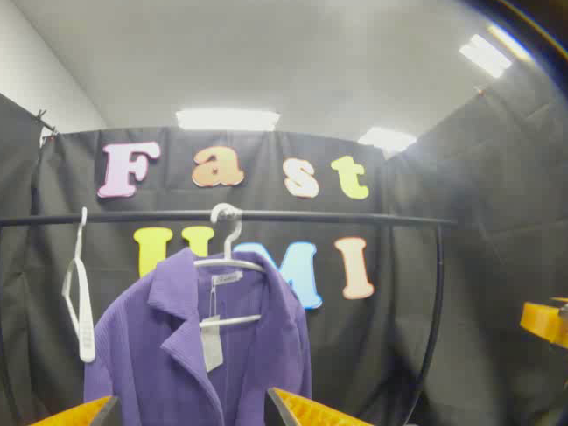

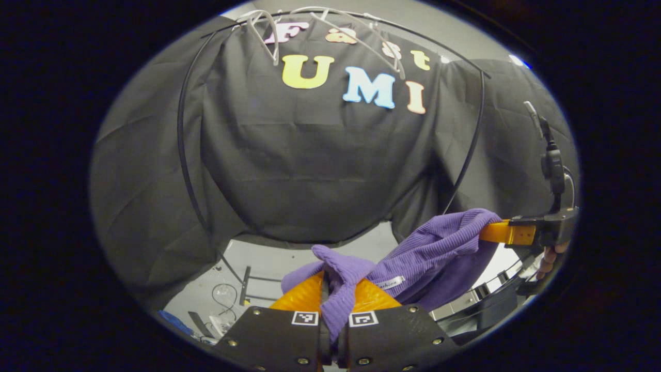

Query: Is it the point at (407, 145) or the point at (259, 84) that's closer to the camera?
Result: the point at (259, 84)
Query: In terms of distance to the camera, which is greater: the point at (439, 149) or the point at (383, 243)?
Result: the point at (383, 243)
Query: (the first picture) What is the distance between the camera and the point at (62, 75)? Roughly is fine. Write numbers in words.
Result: six feet
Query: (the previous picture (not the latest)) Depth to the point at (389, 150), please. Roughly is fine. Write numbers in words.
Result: six feet
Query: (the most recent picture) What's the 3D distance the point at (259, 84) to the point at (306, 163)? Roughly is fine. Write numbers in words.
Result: two feet
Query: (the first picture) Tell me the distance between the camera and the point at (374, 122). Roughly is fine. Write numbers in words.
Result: thirteen feet
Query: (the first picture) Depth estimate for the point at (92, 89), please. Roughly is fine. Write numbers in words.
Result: eight feet
